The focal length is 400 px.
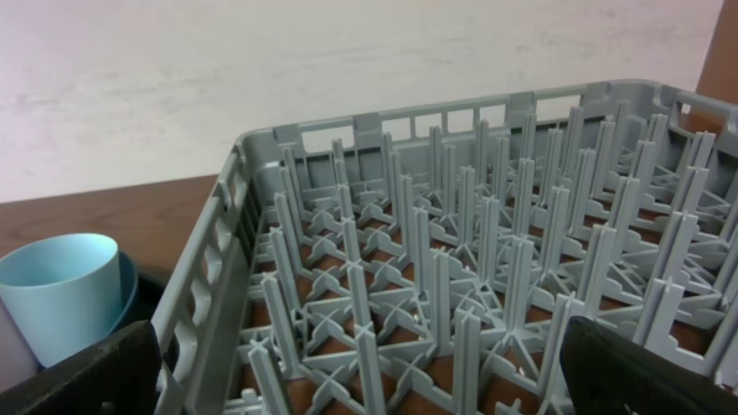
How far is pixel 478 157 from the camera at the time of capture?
0.467 meters

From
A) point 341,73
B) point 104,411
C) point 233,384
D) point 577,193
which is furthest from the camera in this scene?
point 341,73

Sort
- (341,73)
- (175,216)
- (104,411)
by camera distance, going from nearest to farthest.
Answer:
(104,411) < (175,216) < (341,73)

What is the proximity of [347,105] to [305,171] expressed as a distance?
16.3 centimetres

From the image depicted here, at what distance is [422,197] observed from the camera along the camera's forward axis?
474mm

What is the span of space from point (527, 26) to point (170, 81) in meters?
0.493

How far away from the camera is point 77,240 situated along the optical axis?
305mm

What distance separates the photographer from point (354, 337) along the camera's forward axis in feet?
0.995

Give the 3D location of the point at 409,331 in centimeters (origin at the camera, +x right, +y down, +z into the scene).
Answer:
(3.1, 9.3, 30.5)

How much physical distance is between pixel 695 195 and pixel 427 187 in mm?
246

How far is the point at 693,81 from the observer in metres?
0.613

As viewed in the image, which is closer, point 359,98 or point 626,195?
point 626,195

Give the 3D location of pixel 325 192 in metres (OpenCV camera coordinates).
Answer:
(-0.051, -0.018, 0.472)

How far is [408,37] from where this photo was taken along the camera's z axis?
54.2cm

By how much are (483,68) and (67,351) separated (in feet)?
1.844

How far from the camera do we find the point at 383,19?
20.78 inches

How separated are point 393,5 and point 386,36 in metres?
0.039

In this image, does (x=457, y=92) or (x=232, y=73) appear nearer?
(x=232, y=73)

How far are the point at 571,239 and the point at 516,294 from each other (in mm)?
134

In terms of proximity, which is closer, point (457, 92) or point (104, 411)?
point (104, 411)

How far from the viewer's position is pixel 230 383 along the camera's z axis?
271 mm

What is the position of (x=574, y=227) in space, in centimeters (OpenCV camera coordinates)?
(20.0, 1.9, 39.6)

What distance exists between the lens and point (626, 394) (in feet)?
0.243
